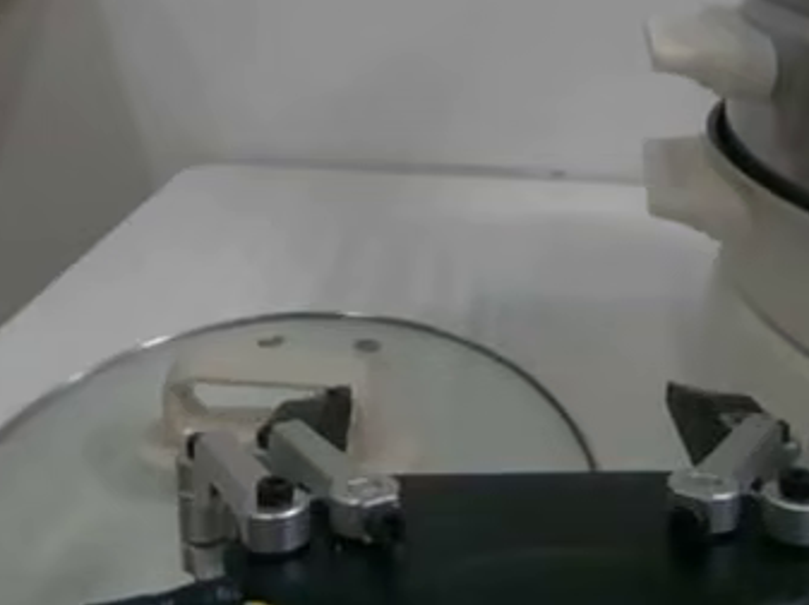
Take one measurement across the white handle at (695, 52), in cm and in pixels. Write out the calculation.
True size ≈ 4.4 cm
Opposite edges: (651, 52), (774, 52)
Size in the image = 774 − 651 = 123 px
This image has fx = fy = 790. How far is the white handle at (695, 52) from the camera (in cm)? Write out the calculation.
Distance = focal length × true size ÷ size in the image = 790 × 4.4 ÷ 123 = 28.3 cm
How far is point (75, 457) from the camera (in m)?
0.363
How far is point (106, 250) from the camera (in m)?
0.552
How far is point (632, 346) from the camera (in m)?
0.458
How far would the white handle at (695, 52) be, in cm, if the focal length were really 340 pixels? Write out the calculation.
Distance = focal length × true size ÷ size in the image = 340 × 4.4 ÷ 123 = 12.2 cm
